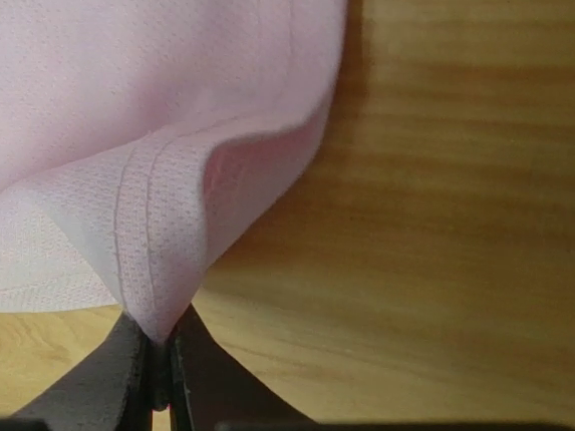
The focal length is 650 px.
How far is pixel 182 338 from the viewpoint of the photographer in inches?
4.30

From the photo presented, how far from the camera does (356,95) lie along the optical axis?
0.410ft

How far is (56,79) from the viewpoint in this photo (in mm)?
144

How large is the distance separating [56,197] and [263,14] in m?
0.06

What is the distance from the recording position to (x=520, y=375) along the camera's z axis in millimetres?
138

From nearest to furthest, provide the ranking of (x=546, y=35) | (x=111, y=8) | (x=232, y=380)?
1. (x=232, y=380)
2. (x=546, y=35)
3. (x=111, y=8)

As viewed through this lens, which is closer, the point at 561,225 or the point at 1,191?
the point at 561,225

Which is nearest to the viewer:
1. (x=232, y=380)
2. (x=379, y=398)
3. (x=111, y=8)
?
(x=232, y=380)

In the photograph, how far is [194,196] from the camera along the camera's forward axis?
0.388ft

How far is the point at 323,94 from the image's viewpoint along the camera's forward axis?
12.3cm

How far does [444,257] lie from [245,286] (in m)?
0.04

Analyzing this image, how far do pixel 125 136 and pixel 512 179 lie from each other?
0.261ft

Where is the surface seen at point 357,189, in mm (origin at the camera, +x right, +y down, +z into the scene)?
(13, -5, 133)

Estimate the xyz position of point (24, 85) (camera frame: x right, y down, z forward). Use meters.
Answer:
(-0.063, -0.032, 0.148)

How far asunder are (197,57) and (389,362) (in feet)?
0.25

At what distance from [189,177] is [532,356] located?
76 millimetres

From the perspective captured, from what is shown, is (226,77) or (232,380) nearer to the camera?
(232,380)

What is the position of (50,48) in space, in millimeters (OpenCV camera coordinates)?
(-54, -38, 141)

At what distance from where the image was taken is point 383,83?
0.12 m

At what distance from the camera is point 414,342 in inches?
5.64

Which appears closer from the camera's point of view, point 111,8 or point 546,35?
point 546,35

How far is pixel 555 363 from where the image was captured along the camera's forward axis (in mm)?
135

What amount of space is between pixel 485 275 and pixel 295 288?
39 millimetres
